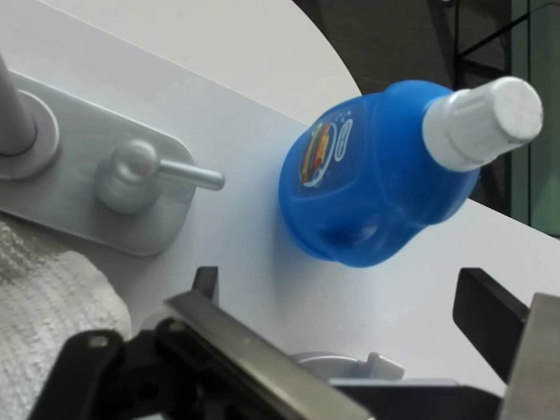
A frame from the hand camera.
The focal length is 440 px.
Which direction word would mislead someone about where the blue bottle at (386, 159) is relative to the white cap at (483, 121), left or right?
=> Right.
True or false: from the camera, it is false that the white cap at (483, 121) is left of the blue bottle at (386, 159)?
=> True.
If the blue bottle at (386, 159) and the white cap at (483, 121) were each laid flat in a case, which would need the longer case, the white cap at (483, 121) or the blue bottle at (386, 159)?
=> The blue bottle.
